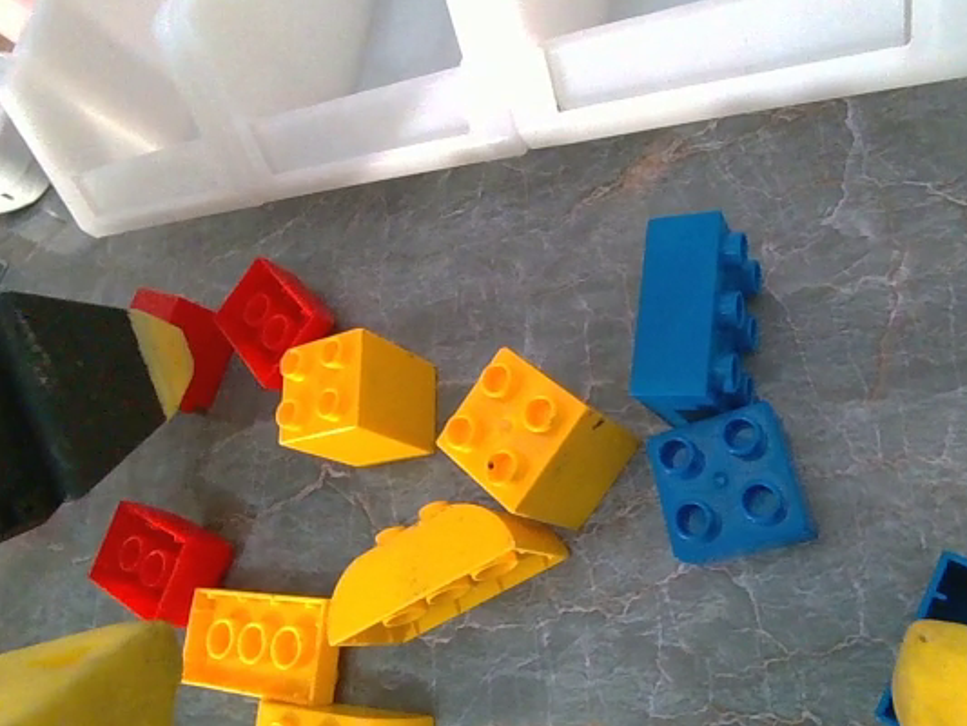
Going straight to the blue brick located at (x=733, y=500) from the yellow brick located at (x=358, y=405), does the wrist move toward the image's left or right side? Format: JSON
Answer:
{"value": "right"}
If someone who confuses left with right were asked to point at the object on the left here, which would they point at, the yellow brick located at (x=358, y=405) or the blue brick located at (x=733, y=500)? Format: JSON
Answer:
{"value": "the blue brick"}
